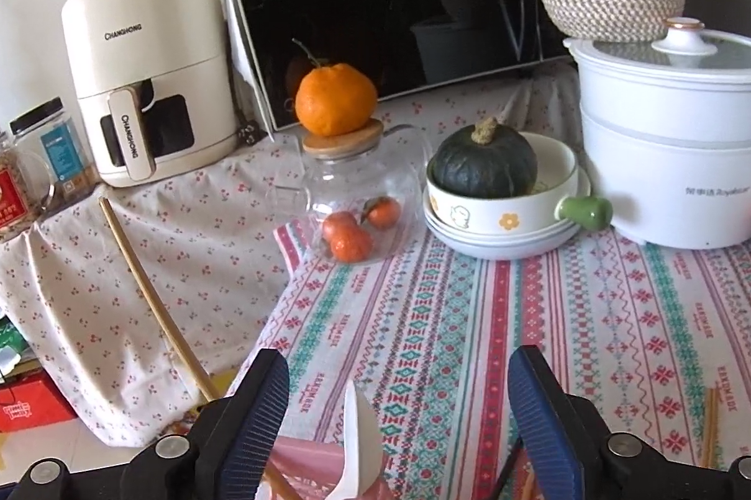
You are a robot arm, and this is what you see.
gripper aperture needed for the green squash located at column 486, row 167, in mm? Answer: I'd estimate 103 mm.
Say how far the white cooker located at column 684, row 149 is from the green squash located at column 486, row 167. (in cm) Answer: About 18.1 cm apart.
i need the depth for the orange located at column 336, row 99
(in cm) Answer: Approximately 42.7 cm.
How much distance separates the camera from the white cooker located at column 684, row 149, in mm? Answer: It's about 327 mm away.
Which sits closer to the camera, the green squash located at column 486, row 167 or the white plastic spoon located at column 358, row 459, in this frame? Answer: The white plastic spoon.
